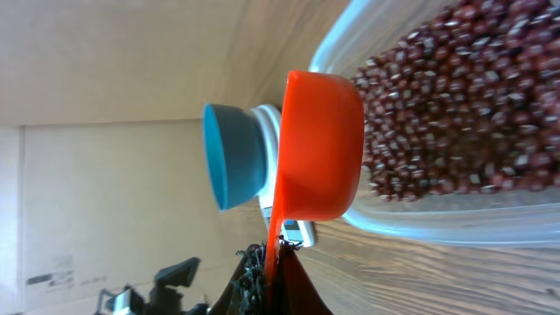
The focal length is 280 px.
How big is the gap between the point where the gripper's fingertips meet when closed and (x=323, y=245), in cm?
28.3

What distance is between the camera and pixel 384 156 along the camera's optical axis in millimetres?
174

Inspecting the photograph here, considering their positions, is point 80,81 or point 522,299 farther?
point 80,81

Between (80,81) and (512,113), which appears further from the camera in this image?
(80,81)

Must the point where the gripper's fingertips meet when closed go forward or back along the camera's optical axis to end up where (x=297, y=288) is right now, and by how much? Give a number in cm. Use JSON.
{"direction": "back", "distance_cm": 3.1}

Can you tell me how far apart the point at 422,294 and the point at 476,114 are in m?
0.156

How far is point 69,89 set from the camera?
29.38 inches

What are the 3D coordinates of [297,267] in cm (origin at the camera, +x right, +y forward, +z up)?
(0.5, 7.5, -2.9)

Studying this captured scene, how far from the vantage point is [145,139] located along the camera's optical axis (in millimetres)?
1092

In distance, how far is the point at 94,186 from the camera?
1002 mm

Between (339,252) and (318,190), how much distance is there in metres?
0.258

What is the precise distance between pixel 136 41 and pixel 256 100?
295 millimetres

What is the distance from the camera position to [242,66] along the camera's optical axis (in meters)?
0.599

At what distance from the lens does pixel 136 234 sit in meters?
1.034

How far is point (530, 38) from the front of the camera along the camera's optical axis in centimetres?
11.0

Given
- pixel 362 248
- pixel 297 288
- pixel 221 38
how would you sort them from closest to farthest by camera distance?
pixel 297 288, pixel 362 248, pixel 221 38

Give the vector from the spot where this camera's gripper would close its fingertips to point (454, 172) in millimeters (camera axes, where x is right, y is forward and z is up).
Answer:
(86, 42, 27)

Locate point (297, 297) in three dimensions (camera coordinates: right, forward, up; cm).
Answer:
(0.4, 6.0, -3.0)

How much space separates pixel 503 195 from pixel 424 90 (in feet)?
0.203

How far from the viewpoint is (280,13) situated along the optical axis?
0.396 meters

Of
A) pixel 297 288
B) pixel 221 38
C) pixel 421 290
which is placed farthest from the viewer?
pixel 221 38

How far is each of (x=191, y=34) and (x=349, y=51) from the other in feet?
1.713

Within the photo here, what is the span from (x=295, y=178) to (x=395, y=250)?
7.40 inches

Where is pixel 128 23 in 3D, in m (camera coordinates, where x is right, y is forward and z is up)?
(-0.282, 0.531, 0.251)

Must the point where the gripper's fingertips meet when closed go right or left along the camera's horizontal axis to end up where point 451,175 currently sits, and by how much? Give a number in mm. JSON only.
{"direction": "right", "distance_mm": 85}

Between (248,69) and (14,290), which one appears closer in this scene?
(248,69)

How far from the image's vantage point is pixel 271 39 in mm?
434
